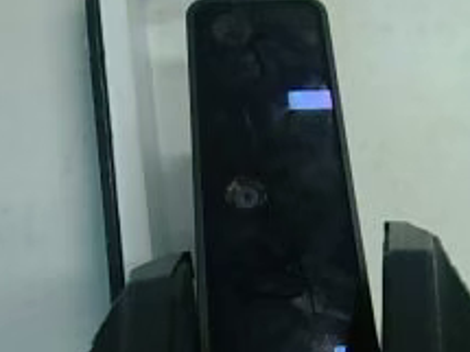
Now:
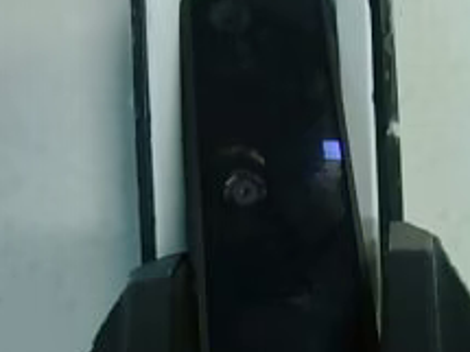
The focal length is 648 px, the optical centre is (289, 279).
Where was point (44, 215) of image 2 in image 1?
[19, 163]
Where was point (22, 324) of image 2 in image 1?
[2, 257]
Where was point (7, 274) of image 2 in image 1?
out of view
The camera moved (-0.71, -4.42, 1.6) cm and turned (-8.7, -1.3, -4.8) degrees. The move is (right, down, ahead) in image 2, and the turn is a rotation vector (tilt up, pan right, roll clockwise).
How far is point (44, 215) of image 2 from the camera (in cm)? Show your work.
In image 1: (19, 163)
Lens distortion: small
Corrected for the turn = (19, 163) rotated by (8.7, 1.3, 4.8) degrees = (40, 37)
Disparity in y = 37 - 215 = -178 px
Pixels from centre = 37 - 279 = -242 px
Depth = (focal length × move down - pixels from centre × move ahead) / disparity = (648 × (-4.42) - (-242) × 1.6) / (-178) = (-2864.16 - (-387.2)) / (-178) = -2476.96 / (-178) = 13.9 cm
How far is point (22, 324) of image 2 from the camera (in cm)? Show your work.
In image 1: (2, 257)
Lens distortion: small
Corrected for the turn = (2, 257) rotated by (8.7, 1.3, 4.8) degrees = (21, 134)
Disparity in y = 134 - 324 = -190 px
Pixels from centre = 134 - 279 = -145 px
Depth = (focal length × move down - pixels from centre × move ahead) / disparity = (648 × (-4.42) - (-145) × 1.6) / (-190) = (-2864.16 - (-232)) / (-190) = -2632.16 / (-190) = 13.9 cm
